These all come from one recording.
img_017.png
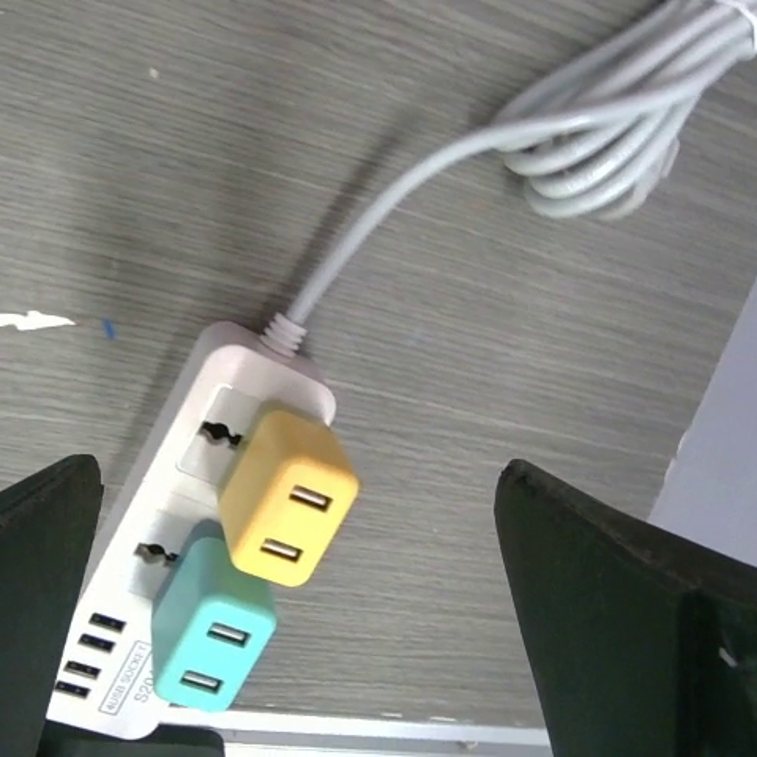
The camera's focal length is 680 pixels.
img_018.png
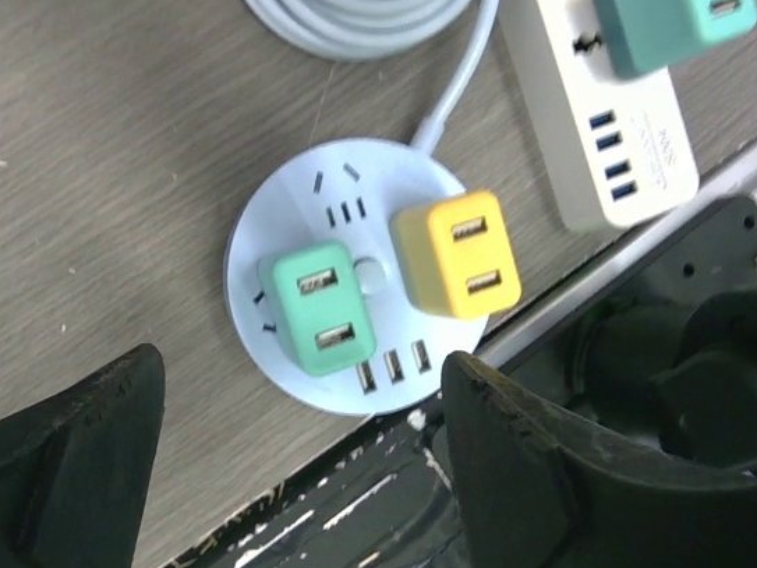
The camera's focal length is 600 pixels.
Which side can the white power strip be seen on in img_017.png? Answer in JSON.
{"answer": "left"}
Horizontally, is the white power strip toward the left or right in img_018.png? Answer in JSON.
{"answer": "right"}
